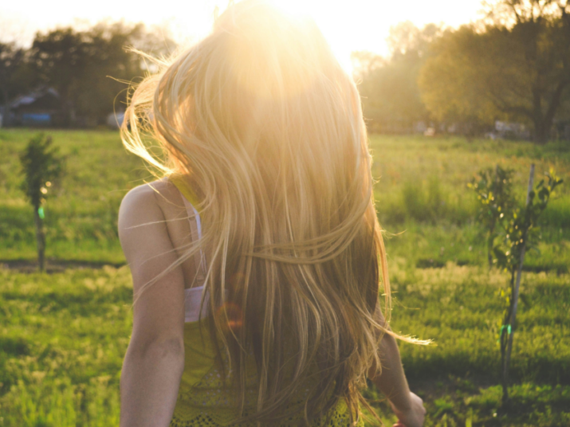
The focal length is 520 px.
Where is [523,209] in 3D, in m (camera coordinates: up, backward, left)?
(0.03, -3.50, -1.53)

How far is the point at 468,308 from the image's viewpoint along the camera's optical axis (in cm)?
508

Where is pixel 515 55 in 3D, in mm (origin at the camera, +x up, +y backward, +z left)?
(1244, -4255, -1799)

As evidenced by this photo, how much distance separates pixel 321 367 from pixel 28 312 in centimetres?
540

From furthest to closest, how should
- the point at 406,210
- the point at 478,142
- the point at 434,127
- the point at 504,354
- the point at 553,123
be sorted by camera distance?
the point at 406,210 > the point at 434,127 > the point at 478,142 > the point at 553,123 > the point at 504,354

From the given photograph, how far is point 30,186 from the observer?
27.4ft

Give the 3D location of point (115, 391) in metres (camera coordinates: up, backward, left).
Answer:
(-1.33, -3.75, 1.26)

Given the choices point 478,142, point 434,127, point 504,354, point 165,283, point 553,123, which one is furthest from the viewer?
point 434,127

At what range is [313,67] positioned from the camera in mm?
1333

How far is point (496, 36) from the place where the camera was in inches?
170

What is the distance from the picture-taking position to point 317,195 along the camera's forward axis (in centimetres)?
134

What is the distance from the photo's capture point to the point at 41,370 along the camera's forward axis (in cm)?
415

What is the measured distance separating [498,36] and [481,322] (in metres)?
2.41

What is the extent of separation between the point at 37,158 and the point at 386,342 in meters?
8.15

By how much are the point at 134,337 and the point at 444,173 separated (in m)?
6.20

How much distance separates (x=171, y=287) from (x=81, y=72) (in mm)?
64042

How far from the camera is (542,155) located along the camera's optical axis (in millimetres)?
4193

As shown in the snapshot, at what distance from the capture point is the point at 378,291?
5.02 ft

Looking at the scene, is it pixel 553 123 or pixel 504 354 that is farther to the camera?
pixel 553 123

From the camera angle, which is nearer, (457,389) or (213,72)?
(213,72)

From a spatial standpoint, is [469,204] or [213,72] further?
[469,204]

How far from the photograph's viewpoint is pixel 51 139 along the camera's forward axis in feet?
28.6

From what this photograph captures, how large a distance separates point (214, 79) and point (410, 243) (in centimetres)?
714
